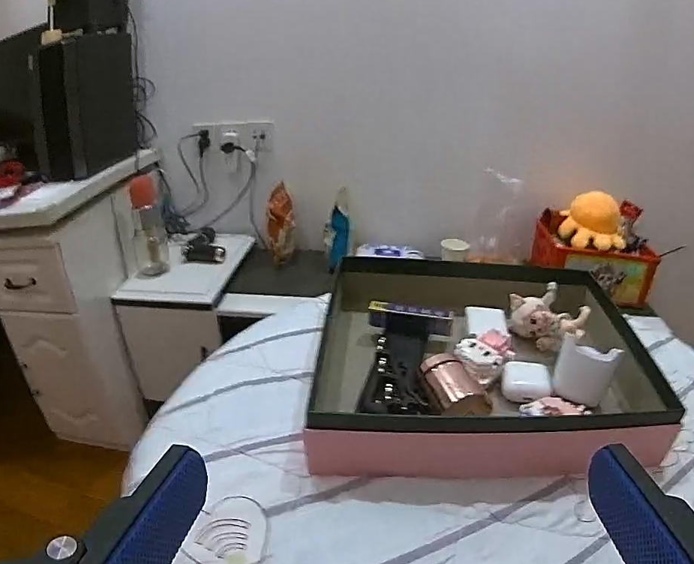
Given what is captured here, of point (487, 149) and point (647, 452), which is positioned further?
point (487, 149)

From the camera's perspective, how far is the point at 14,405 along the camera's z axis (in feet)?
4.285

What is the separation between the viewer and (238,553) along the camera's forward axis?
24.5 centimetres

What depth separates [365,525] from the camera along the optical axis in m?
0.267

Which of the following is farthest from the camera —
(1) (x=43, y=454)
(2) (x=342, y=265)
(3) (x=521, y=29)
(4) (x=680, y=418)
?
(1) (x=43, y=454)

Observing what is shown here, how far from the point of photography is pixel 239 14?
1.119 metres

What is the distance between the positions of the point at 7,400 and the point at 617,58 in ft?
7.499

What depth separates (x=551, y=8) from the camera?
3.302 ft

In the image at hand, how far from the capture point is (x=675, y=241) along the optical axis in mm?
1241

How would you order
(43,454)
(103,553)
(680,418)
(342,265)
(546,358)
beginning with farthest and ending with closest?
(43,454) → (342,265) → (546,358) → (680,418) → (103,553)

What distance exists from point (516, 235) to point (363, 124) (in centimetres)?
53.3

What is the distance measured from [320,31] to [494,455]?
1168 millimetres

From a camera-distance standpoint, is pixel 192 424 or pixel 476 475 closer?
pixel 476 475

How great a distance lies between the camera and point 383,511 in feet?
0.908

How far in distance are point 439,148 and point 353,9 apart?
1.510 ft

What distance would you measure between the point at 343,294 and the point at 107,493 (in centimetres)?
101.7

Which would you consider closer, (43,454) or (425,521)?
(425,521)

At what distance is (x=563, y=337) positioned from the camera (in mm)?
393

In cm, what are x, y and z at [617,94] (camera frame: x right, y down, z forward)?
(75.3, -55.6, 107.9)

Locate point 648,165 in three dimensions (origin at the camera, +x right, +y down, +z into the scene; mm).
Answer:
(897, -373, 1153)

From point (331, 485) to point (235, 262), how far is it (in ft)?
3.339

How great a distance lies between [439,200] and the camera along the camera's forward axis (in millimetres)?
1295

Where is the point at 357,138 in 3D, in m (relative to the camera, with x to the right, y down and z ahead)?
(0.024, -0.400, 1.246)
